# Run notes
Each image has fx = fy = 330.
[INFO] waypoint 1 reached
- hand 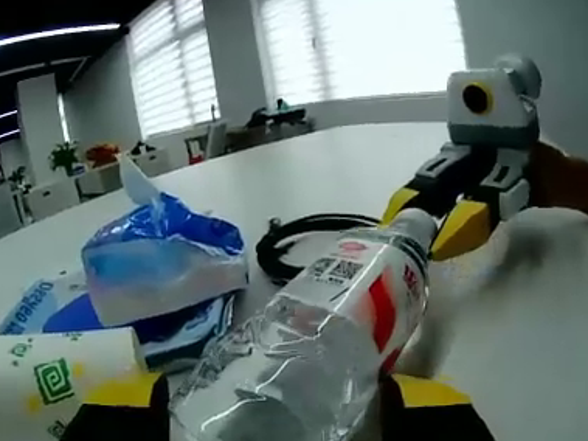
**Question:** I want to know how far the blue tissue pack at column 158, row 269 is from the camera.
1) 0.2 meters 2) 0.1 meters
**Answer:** 1

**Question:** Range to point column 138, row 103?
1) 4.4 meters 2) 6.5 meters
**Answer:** 1

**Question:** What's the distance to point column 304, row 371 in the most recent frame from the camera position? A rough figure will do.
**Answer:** 0.1 meters

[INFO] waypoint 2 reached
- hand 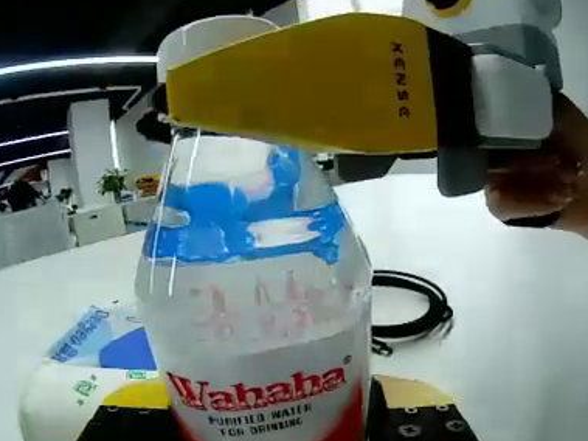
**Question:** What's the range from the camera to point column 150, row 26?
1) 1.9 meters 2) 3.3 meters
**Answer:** 2

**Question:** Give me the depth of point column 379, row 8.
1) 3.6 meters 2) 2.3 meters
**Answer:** 2

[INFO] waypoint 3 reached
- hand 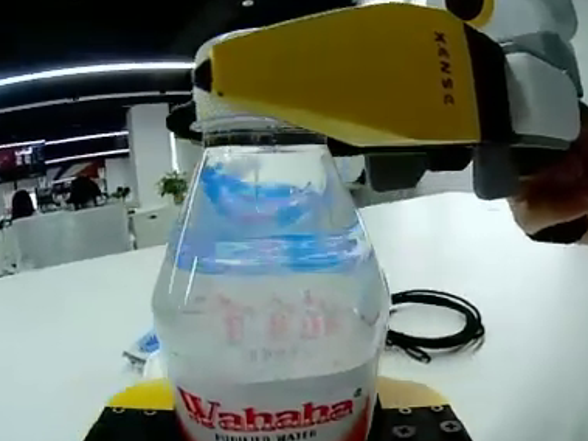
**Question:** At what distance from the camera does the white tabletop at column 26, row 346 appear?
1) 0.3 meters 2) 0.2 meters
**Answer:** 1

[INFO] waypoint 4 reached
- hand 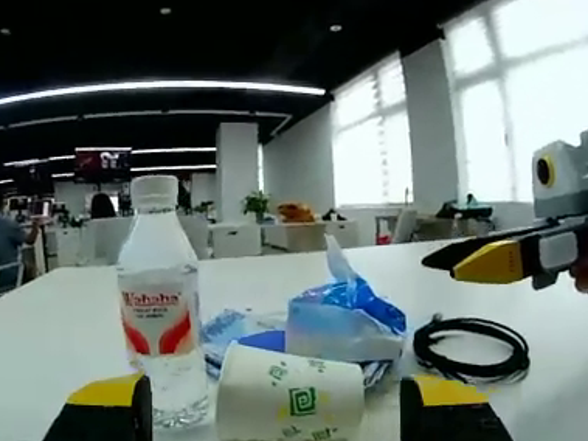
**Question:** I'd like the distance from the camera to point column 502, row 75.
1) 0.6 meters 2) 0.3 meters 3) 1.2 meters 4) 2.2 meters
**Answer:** 4

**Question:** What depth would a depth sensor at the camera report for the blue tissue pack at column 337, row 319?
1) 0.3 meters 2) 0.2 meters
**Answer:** 1

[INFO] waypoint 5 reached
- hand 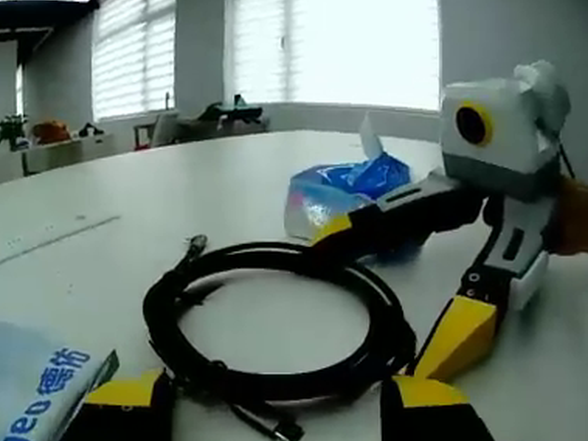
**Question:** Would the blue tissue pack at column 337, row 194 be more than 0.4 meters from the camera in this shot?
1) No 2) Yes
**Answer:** 1

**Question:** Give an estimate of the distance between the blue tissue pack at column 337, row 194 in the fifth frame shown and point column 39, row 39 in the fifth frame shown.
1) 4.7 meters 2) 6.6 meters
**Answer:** 2

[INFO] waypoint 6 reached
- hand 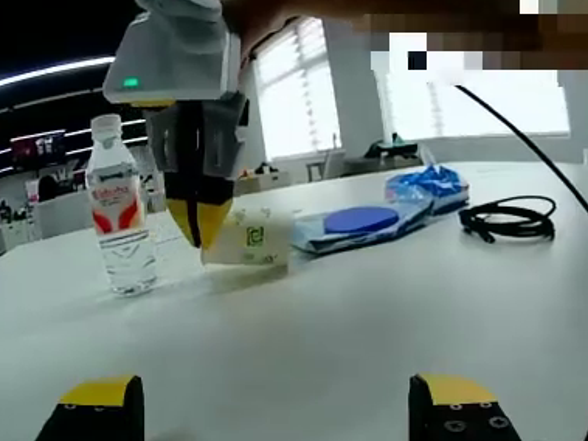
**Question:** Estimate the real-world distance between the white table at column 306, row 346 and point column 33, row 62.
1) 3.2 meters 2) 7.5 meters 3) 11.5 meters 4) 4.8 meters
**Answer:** 4

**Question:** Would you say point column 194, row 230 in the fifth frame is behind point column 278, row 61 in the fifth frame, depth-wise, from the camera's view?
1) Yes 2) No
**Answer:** 2

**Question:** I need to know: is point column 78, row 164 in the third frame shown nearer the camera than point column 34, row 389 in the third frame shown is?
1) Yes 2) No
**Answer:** 2

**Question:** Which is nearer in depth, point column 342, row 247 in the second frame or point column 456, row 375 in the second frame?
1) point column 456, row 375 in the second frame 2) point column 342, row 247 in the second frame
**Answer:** 2

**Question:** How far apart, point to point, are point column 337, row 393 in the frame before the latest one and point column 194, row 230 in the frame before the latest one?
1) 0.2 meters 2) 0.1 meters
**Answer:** 1

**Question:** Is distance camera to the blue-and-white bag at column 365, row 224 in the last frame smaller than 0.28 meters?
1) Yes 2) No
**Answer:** 2

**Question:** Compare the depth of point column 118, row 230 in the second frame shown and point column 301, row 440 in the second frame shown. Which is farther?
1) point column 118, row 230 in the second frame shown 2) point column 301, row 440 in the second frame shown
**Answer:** 1

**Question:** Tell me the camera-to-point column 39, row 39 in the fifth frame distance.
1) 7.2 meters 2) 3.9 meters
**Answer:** 2

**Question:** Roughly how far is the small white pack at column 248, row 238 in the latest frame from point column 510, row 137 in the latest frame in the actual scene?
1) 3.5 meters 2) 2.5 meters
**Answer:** 2

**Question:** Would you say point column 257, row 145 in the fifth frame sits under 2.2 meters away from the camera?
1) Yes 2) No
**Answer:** 1

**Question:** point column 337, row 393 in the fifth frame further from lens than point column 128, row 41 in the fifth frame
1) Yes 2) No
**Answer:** 2

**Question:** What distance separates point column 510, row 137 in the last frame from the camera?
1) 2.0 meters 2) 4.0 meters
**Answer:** 1

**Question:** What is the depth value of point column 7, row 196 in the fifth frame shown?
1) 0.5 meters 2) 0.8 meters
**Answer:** 1

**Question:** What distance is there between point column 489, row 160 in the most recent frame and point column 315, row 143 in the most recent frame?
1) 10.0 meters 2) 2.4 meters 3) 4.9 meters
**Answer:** 2

